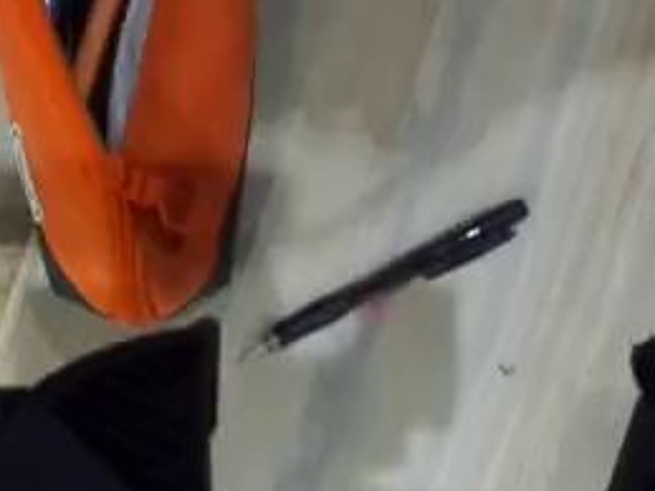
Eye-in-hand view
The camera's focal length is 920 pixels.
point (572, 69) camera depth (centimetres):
44.4
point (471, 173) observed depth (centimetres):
43.1
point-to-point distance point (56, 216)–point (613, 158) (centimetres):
25.9
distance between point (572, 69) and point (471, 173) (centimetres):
6.8
